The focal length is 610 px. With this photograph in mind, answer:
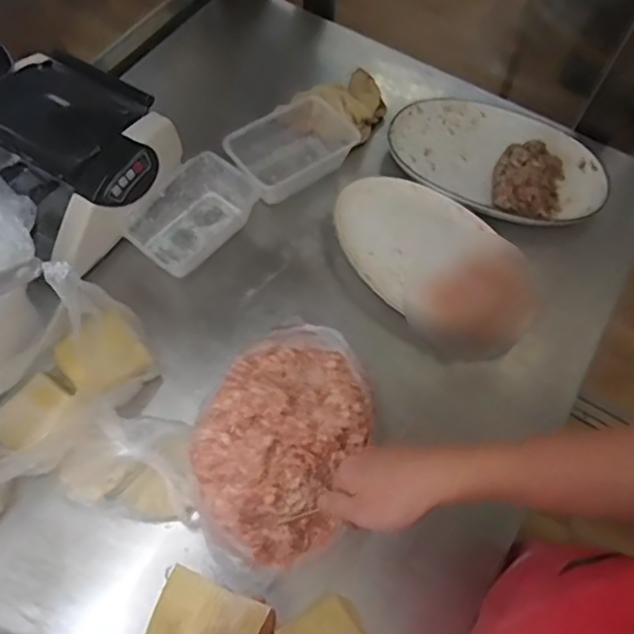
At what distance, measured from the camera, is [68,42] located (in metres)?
2.176

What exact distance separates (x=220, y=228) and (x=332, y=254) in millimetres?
155

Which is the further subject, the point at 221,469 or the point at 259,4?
the point at 259,4

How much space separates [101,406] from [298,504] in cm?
23.6

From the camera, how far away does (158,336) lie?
28.84 inches

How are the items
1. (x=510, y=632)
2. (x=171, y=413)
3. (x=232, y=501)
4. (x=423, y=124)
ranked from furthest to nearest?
(x=423, y=124), (x=171, y=413), (x=232, y=501), (x=510, y=632)

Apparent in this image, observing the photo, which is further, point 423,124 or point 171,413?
point 423,124

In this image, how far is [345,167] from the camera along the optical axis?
2.892 feet

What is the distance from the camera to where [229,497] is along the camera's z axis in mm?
571

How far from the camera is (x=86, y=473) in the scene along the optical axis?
2.049 feet

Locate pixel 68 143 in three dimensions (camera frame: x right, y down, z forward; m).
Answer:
(-0.285, -0.199, 0.700)

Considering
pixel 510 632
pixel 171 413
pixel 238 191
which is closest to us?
pixel 510 632

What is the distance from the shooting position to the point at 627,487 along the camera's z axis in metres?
0.395

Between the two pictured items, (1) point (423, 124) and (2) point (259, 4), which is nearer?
(1) point (423, 124)

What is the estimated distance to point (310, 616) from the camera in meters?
0.597

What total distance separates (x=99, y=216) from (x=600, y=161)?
68.6cm

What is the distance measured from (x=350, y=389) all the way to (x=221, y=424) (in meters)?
0.140

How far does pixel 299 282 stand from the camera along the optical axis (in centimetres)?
78.0

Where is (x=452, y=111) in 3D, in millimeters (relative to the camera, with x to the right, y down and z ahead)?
(204, -310, 912)

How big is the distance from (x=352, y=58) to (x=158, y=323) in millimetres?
573

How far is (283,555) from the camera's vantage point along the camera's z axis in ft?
1.909

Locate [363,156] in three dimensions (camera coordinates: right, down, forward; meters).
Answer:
(0.067, -0.233, 0.884)

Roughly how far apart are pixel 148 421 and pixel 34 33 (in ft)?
6.431
